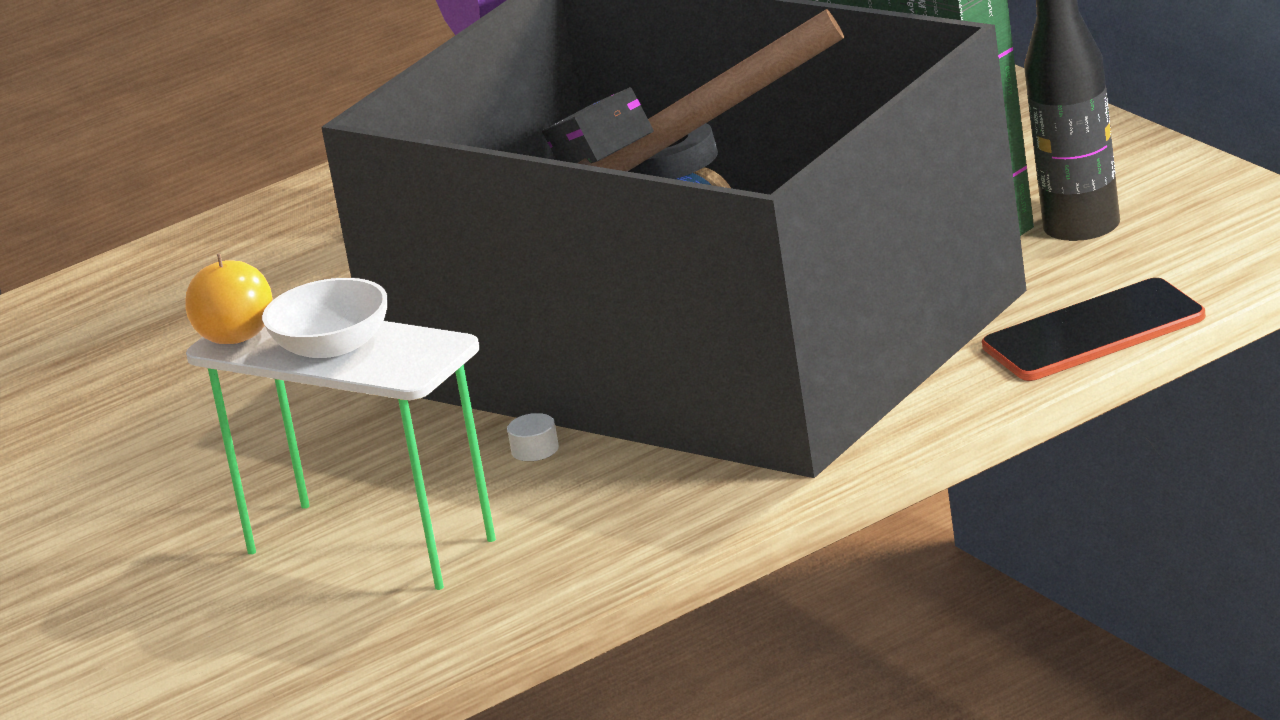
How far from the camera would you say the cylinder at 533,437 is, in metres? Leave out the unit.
3.21
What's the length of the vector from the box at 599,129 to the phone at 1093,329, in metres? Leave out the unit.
0.39
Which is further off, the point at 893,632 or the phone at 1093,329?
point at 893,632
